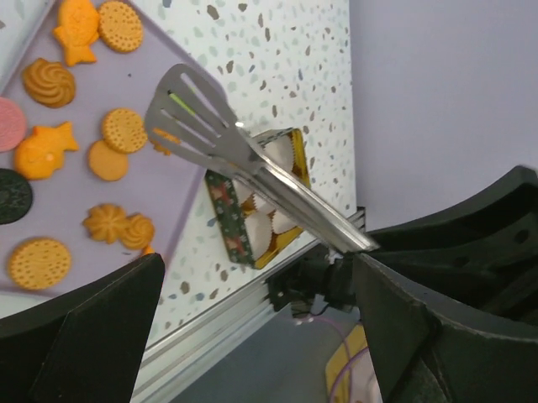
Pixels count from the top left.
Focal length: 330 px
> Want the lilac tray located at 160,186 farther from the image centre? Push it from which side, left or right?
Right
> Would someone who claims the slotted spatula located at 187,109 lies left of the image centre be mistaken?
No
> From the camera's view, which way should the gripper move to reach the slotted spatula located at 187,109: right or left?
Left
